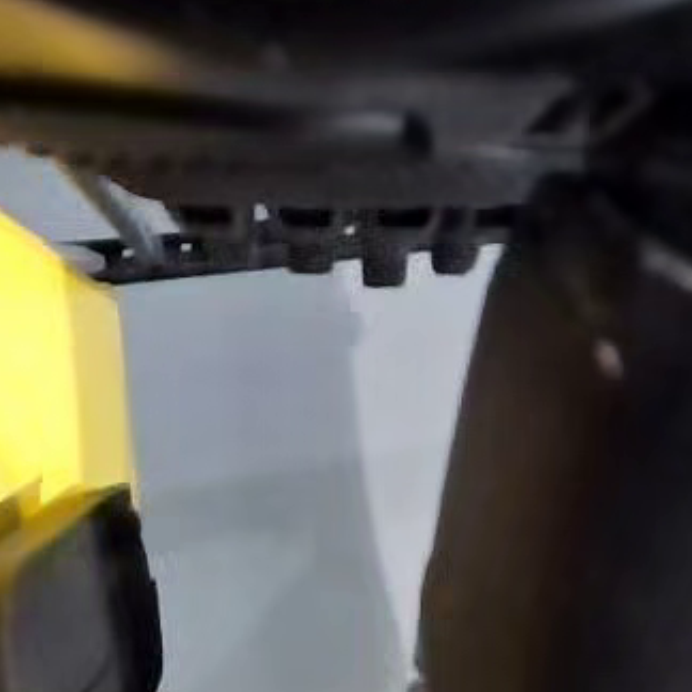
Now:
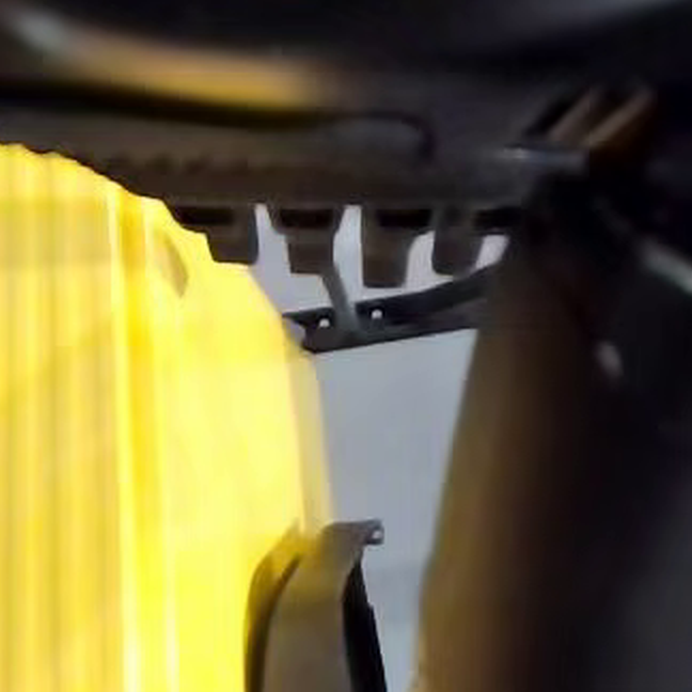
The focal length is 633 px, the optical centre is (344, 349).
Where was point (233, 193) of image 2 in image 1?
on the gripper
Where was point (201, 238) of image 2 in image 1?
out of view
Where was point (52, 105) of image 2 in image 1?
on the gripper
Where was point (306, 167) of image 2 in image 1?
on the gripper
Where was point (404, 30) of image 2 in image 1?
on the gripper
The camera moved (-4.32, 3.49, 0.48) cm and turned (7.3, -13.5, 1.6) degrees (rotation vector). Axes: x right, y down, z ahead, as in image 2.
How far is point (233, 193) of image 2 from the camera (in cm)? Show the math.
Same point in image 1: it moves with the camera, so can't triangulate
Depth by eye ~ 6.9 cm
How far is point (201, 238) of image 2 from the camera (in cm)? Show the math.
Same point in image 1: out of view, so can't triangulate
Depth by eye ~ 23.6 cm
